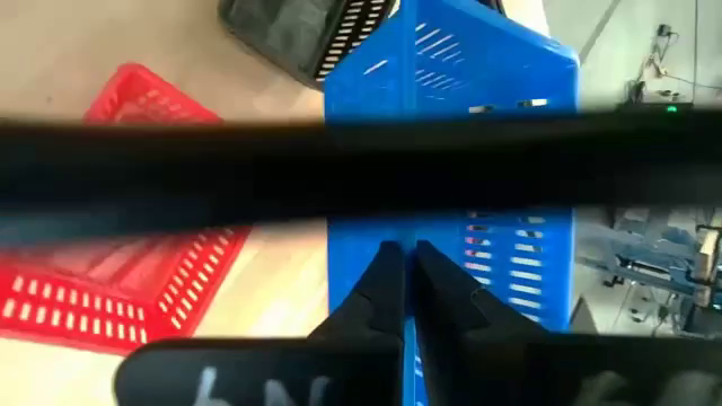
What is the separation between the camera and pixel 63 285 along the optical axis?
0.738 ft

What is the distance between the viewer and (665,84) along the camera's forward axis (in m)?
3.221

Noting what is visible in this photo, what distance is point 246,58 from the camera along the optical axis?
0.911 ft

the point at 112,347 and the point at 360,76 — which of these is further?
the point at 112,347

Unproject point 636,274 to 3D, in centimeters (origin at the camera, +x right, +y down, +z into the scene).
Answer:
(221.2, 59.7, 291.4)

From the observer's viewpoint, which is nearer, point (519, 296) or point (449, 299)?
point (449, 299)

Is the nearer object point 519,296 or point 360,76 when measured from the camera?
point 360,76

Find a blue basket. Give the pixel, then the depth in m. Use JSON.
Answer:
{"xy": [463, 79], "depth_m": 0.179}

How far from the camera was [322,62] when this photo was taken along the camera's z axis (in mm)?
309

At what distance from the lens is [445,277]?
0.265 feet

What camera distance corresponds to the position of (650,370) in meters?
0.035

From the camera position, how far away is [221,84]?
270mm

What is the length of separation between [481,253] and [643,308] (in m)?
5.523

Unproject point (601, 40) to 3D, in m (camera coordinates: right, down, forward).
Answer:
(1.632, -1.093, 2.463)

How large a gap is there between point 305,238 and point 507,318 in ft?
0.966

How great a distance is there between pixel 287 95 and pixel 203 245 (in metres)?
0.138

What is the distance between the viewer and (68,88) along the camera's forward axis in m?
0.215

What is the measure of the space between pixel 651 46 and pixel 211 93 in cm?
395.7
